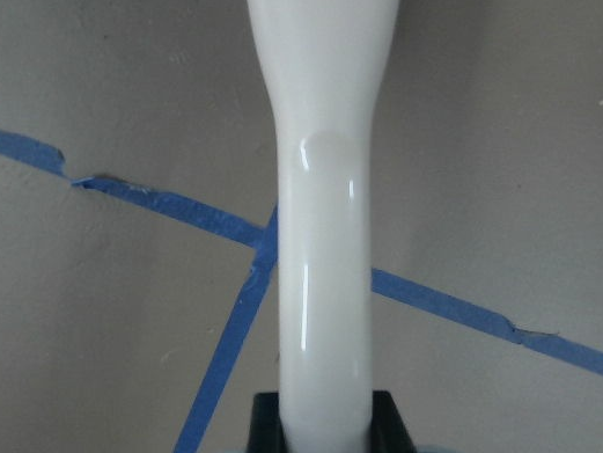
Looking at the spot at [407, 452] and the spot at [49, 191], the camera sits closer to the spot at [407, 452].
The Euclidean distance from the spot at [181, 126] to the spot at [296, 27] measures 3.0 inches.
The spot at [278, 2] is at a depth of 5.3 inches.
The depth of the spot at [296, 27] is 5.2 inches.
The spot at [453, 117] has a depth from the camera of 7.8 inches.
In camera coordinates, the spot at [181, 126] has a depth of 7.6 inches.
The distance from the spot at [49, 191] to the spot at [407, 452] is 6.1 inches.
